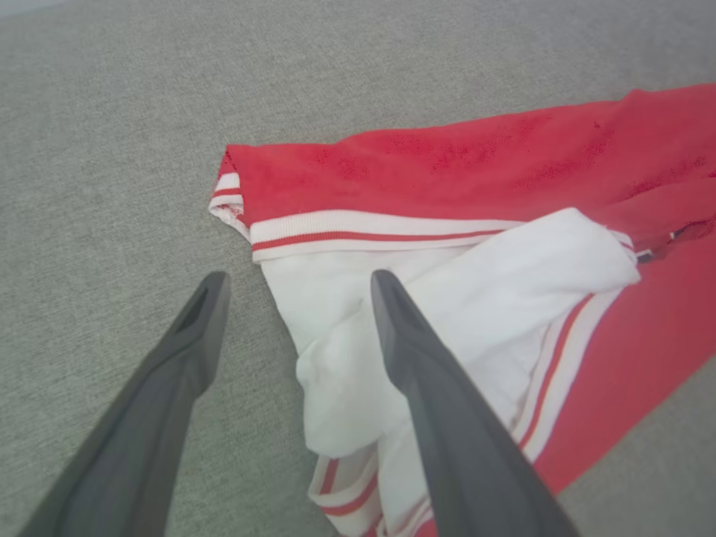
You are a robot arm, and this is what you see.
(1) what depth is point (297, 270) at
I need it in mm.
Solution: about 163 mm
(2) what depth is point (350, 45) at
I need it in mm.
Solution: about 241 mm
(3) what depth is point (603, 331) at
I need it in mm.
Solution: about 176 mm
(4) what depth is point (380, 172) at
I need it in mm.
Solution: about 194 mm
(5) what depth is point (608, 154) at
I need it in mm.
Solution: about 228 mm
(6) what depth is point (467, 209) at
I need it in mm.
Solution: about 193 mm
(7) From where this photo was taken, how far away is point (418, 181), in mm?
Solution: about 197 mm
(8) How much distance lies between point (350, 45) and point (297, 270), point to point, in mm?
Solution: about 172 mm
